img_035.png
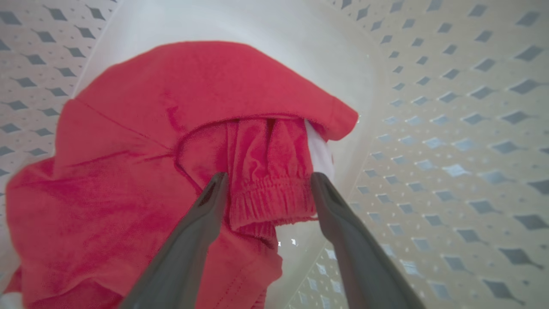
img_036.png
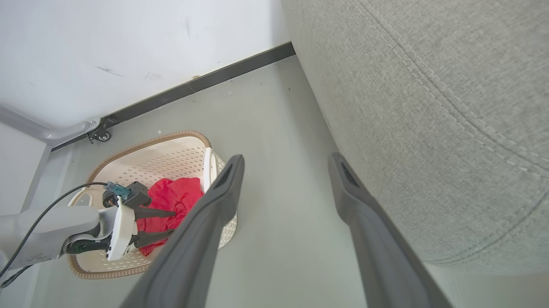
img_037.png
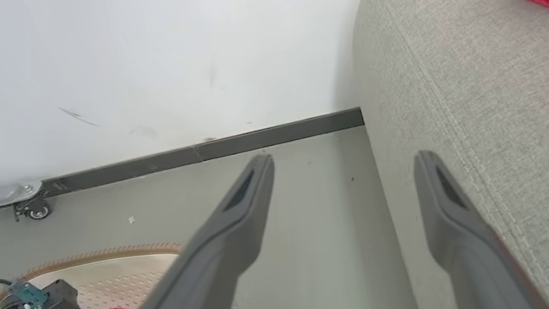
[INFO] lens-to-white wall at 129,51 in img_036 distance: 51.5 cm
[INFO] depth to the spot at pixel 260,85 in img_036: 61.7 cm
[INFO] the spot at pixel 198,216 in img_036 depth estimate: 7.2 cm
